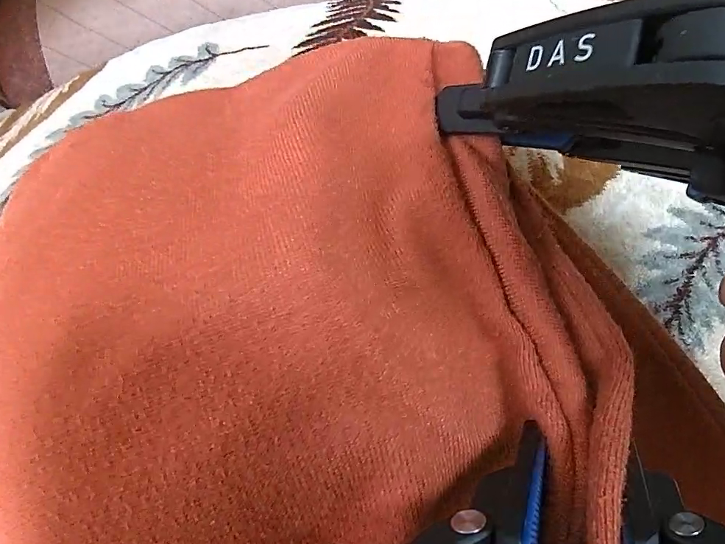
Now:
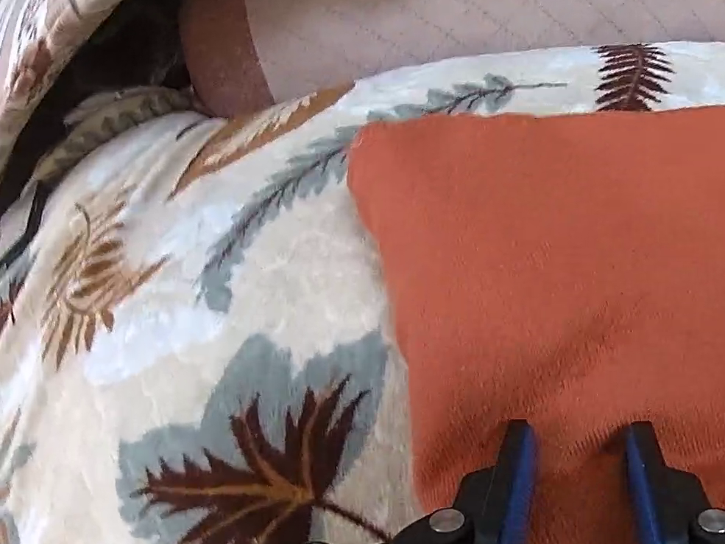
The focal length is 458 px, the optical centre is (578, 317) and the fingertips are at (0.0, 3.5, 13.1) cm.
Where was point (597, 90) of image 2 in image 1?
[294, 48]
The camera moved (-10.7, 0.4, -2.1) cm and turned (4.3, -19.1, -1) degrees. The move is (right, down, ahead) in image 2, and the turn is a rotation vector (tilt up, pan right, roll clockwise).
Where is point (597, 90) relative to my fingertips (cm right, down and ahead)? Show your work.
Match in image 1: (294, 48)
Lens distortion: too large to triangulate
Estimated depth: about 28.2 cm
Right of the camera: about 1.3 cm
Down from the camera: about -15.4 cm
From the fingertips = (right, down, depth) - fingertips = (1.3, -15.4, 28.2) - (0.0, 3.5, 13.1) = (1.3, -18.9, 15.1) cm
Would closing now pinch that exact spot? no
